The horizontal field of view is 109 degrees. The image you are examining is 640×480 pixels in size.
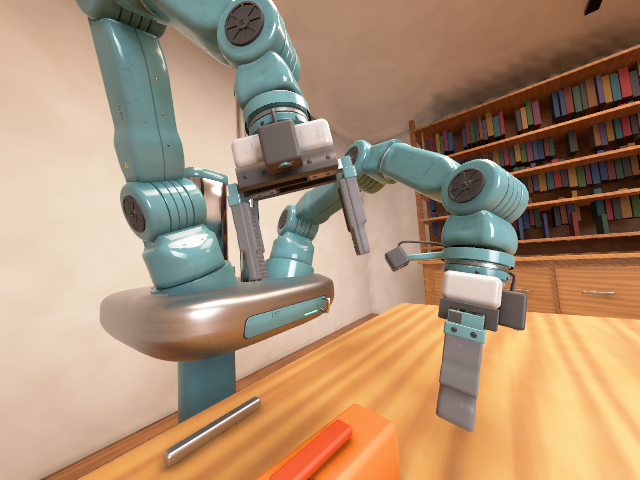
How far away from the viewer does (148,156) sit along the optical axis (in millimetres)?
382

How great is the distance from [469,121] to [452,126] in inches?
7.11

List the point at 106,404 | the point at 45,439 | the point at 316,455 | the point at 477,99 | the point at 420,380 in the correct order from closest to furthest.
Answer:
the point at 316,455, the point at 420,380, the point at 45,439, the point at 106,404, the point at 477,99

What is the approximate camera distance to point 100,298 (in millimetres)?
1357

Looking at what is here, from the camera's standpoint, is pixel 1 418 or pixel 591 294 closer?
pixel 1 418

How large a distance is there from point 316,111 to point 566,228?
10.488 feet

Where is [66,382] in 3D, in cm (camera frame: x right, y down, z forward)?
(-134.6, 75.6, 122.4)

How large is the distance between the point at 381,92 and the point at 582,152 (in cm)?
222.6

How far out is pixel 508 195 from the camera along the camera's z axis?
0.803 ft

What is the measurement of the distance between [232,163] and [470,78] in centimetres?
284.8

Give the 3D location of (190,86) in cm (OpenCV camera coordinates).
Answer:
(-106.6, -126.4, 189.8)

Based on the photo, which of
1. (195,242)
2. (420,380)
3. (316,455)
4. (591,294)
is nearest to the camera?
(316,455)

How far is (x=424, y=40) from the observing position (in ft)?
7.055

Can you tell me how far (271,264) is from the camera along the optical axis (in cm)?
65.1

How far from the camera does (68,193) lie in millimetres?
1296

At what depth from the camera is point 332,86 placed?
8.722 ft

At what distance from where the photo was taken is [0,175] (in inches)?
44.21

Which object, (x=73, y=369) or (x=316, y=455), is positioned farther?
(x=73, y=369)

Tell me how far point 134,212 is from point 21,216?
140.7cm

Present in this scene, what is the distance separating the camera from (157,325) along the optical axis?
355 millimetres

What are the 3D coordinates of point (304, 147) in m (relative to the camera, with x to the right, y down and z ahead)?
(-0.014, -0.086, 0.214)

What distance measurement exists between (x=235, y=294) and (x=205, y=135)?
6.578ft

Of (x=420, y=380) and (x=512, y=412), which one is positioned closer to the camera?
(x=512, y=412)
